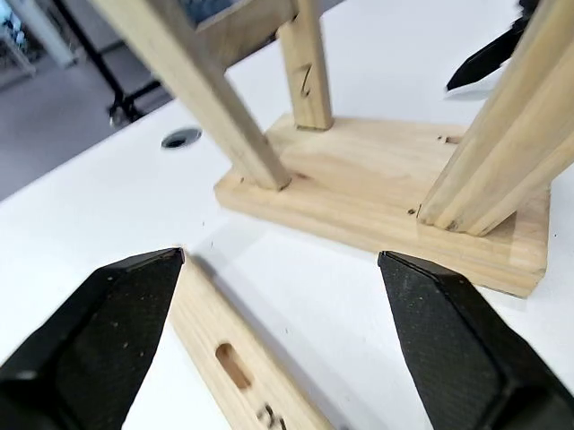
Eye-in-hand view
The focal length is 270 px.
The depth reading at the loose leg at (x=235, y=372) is 15.2 centimeters.
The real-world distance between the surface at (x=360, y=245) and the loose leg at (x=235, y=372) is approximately 11.9 centimeters.
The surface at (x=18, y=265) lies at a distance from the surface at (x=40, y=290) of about 6.5 centimeters.
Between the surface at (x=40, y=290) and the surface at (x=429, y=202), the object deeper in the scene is the surface at (x=40, y=290).
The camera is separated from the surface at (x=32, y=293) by 25.3 centimeters.
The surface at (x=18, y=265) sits 28.4 centimeters from the camera.
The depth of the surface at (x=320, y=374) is 15.8 centimeters.
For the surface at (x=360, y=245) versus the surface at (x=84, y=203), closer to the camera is the surface at (x=360, y=245).
